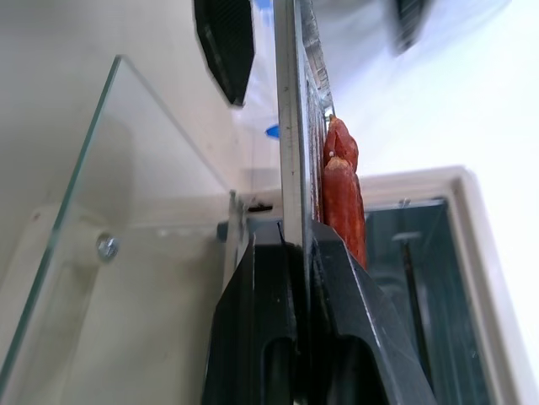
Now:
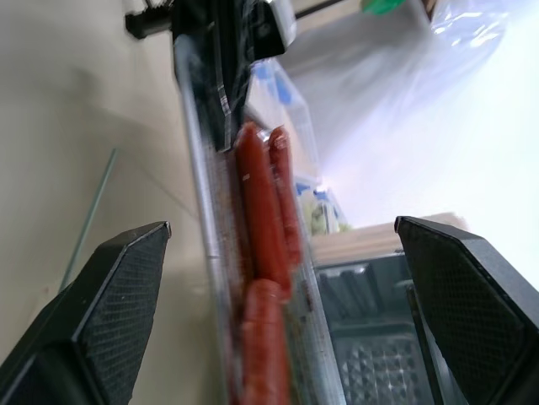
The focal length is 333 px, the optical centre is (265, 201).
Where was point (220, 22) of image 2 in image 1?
out of view
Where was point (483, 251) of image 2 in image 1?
on the gripper
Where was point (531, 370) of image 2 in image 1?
on the gripper
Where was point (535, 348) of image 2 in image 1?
on the gripper
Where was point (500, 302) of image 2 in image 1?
on the gripper
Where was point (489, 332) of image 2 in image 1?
on the gripper
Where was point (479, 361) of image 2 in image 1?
on the gripper
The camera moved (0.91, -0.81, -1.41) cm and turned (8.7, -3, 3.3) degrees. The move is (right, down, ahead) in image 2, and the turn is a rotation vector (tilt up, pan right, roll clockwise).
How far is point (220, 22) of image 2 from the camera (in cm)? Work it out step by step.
Match in image 1: out of view, so can't triangulate
Depth by eye ≈ 13.7 cm
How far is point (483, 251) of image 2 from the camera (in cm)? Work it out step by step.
Match in image 1: it moves with the camera, so can't triangulate
Depth by eye ≈ 7.0 cm
